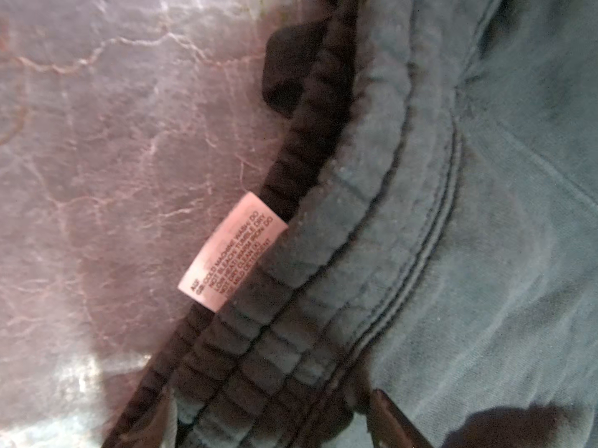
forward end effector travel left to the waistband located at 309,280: 1 cm
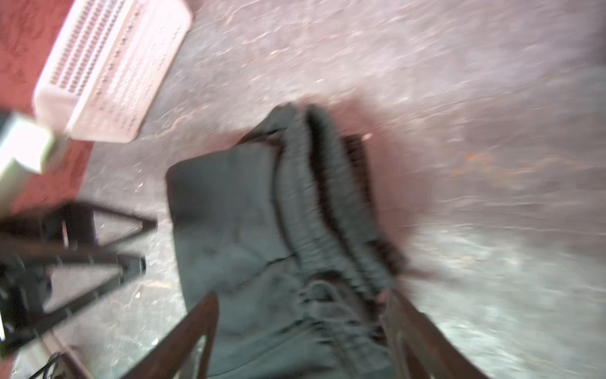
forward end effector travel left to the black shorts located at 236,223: 11 cm
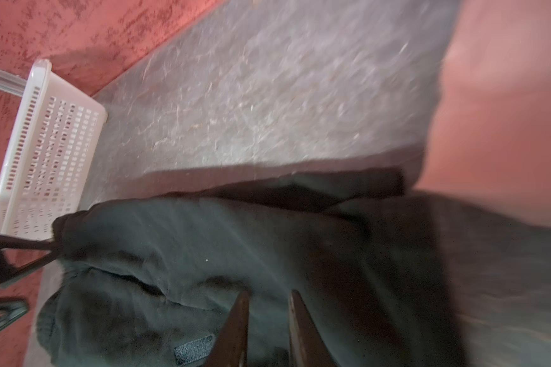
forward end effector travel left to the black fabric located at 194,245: 9 cm
